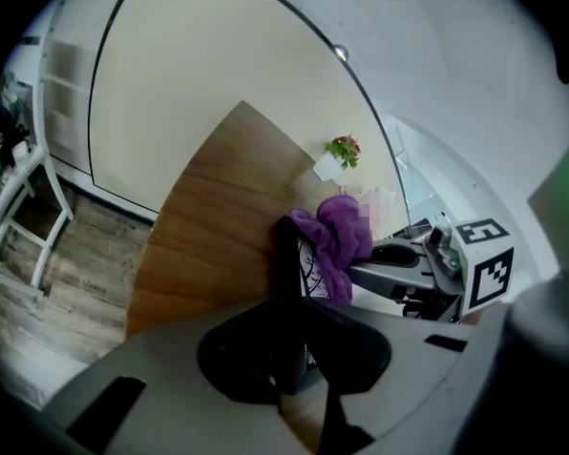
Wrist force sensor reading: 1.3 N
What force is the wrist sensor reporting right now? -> The wrist force sensor is reporting 1.3 N.
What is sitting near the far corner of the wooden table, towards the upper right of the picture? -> It's a small potted plant with green leaves and red flowers.
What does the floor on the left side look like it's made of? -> It looks like wooden planks, or something made to look like them.
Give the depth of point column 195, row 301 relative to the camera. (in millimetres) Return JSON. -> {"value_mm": 71}
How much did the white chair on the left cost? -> The photo doesn't show what the chair cost, so I can't tell.
